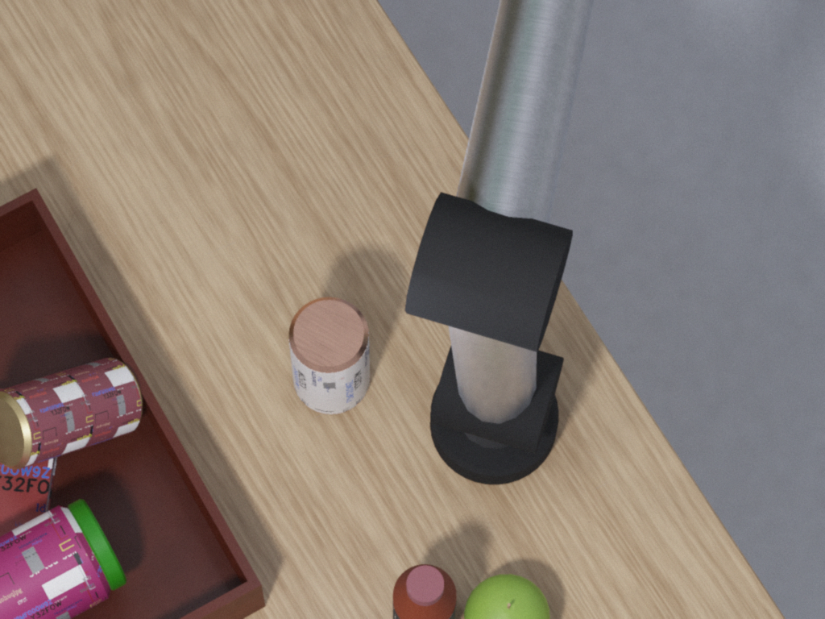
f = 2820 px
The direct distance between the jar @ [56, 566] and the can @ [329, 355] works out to 0.28 meters.
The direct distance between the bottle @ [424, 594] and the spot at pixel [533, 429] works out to 0.16 meters.
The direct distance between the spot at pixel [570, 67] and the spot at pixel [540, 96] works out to 0.04 meters.
